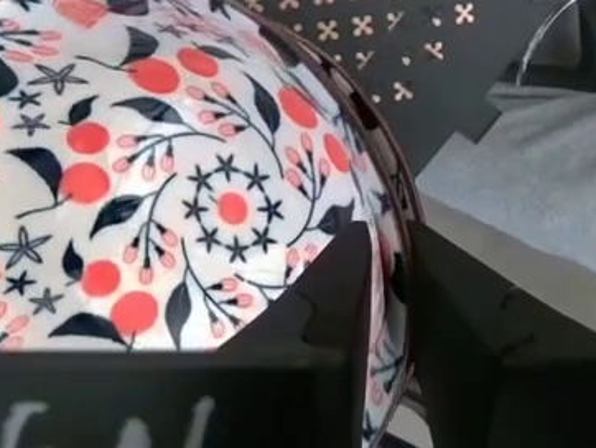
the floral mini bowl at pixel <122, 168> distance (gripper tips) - 0.074 m.
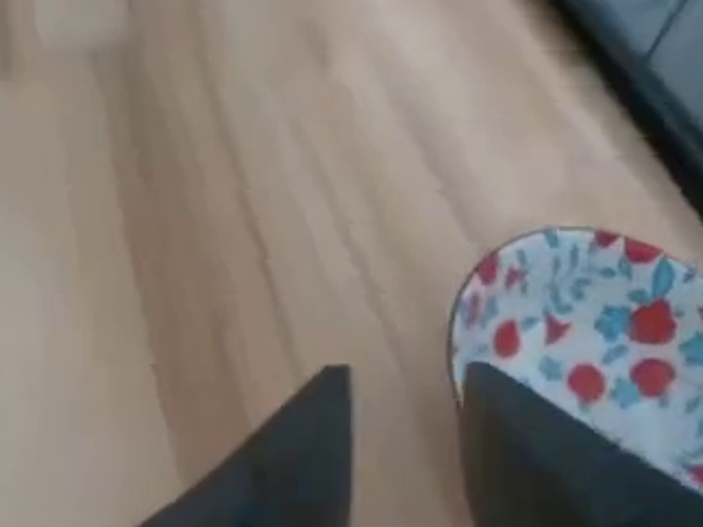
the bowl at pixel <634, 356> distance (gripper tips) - 0.194 m.
